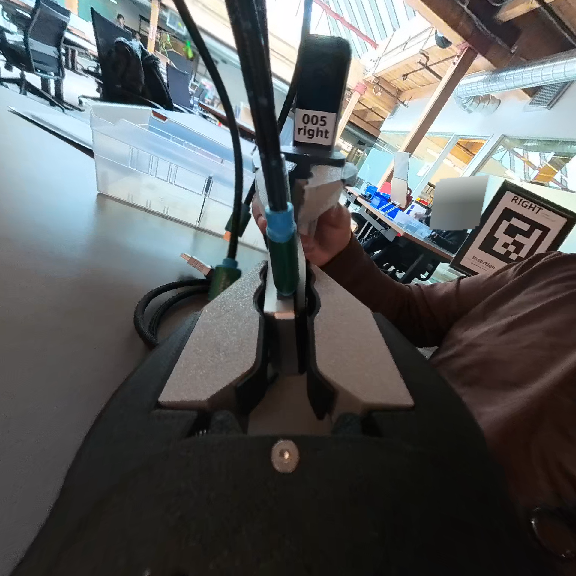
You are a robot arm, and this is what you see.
Q1. Distance of the grey table near [62, 249] from the lens? Tell me briefly.
A1. Close to 0.222 m.

Q2. Is the switch near [277, 314] farther from the camera than the point at [101, 406]? Reply YES or NO.
A2. NO

Q3. Quick one: depth of the bare copper connector near [197, 264]? Tell me briefly.
A3. About 0.269 m.

Q4. quick check: the point at [173, 357] or the point at [116, 343] closer to cam? Answer in a sentence.
A4. The point at [173, 357] is closer.

Q5. The point at [101, 406] to the switch near [277, 314], how far? Answer in a sentence.
A5. That's roughly 0.129 m.

Q6. Depth check: is the blue collar near [281, 224] in front of the point at [92, 64] from the camera's point of view? Reply YES or NO.
A6. YES

